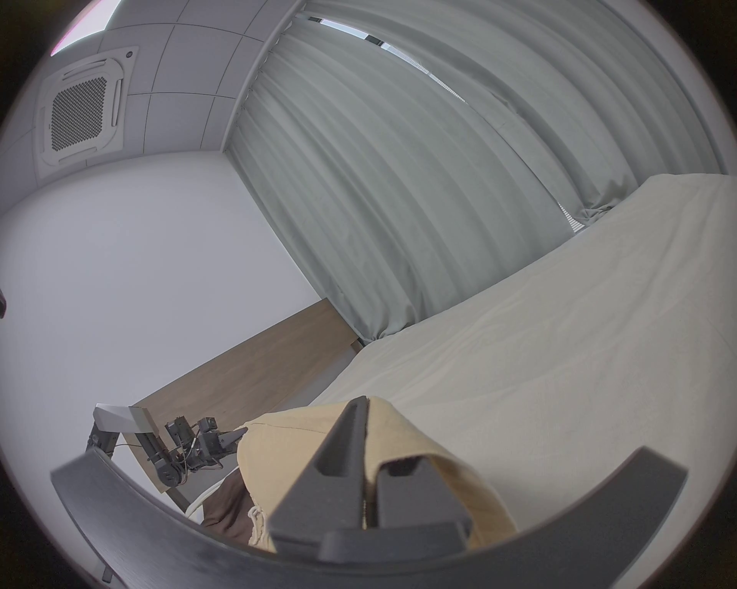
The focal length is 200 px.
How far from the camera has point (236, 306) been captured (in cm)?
111.6

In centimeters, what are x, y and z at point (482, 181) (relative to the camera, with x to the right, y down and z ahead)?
(51.2, -50.6, 73.8)

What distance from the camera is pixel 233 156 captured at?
1.537 m

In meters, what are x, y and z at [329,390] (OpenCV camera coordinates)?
(-0.205, 0.507, 0.980)

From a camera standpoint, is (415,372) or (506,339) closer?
(506,339)

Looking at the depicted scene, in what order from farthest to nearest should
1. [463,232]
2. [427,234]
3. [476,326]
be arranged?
[427,234], [463,232], [476,326]

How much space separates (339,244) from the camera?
1.293 meters

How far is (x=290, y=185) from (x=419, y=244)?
1.058 meters

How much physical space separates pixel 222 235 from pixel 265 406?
4.028ft

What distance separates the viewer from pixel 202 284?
1025 millimetres

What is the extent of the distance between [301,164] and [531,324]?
1.532m

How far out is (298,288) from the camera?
58.40 inches

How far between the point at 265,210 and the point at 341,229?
82.7 cm

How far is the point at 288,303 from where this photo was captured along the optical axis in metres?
1.362

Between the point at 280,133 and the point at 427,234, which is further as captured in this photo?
the point at 280,133

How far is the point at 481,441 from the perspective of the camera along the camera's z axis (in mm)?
238

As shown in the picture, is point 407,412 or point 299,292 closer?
point 407,412

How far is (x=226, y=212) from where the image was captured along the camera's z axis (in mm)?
1355

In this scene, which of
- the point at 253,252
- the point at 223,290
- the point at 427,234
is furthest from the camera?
the point at 253,252

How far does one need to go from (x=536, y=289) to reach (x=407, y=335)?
2.213 ft

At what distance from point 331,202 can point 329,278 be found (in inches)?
21.26

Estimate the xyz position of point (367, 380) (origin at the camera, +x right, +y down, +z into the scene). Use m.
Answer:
(0.000, 0.364, 0.807)

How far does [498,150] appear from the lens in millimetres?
640
